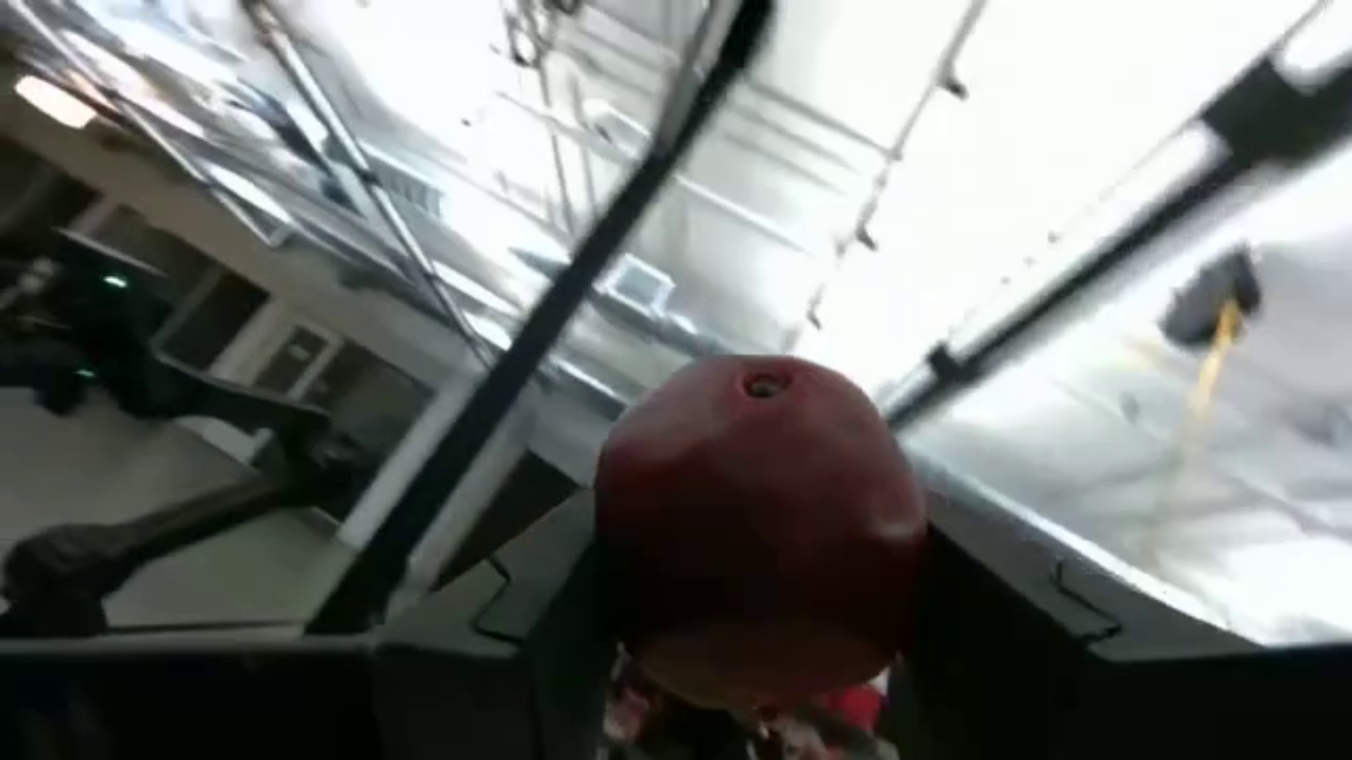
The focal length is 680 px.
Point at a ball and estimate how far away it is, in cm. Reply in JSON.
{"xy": [763, 526], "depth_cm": 7.6}
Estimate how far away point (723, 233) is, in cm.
385.4
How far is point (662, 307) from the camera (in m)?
4.892
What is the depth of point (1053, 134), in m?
2.277
